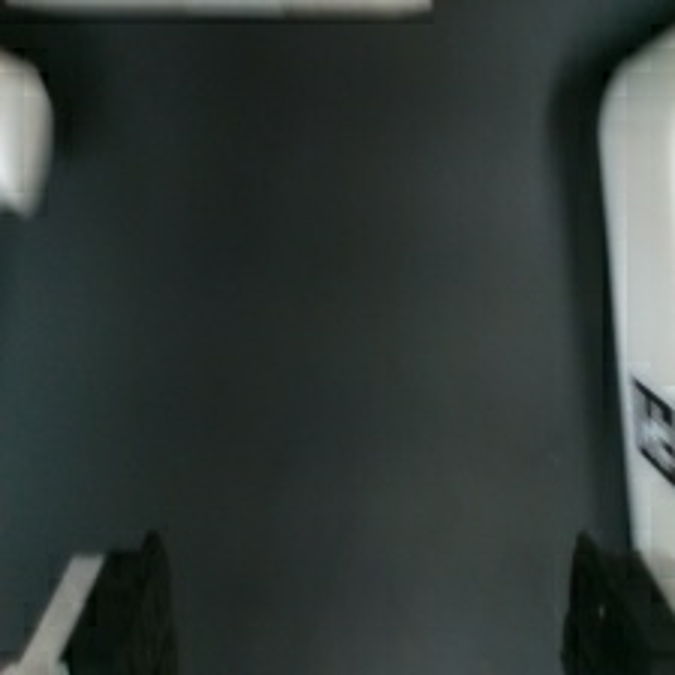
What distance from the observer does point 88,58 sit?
14.1cm

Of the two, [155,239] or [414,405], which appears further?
[414,405]

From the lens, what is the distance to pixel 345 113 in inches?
6.07

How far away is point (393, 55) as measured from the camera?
0.504 feet

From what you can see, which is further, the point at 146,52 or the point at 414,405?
the point at 414,405

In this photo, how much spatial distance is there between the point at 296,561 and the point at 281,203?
0.249 ft

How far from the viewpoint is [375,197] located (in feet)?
0.527

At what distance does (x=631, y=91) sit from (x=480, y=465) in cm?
9.0

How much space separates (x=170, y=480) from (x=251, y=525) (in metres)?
0.030

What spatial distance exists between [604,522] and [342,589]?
4.32 inches

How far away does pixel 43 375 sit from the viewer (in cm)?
15.4

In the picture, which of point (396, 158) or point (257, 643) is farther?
point (257, 643)

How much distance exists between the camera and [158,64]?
5.67 inches

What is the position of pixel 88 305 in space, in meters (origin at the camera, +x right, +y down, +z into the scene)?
(-0.081, -0.005, 0.153)

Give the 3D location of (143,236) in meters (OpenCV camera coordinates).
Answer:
(-0.063, -0.017, 0.152)

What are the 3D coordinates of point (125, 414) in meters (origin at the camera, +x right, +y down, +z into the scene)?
(-0.073, 0.016, 0.160)

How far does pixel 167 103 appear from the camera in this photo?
14.6 centimetres

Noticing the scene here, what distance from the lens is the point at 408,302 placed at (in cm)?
16.9

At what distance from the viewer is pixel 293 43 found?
0.488ft

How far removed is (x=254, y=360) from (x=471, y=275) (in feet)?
0.259

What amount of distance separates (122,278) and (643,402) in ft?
0.614
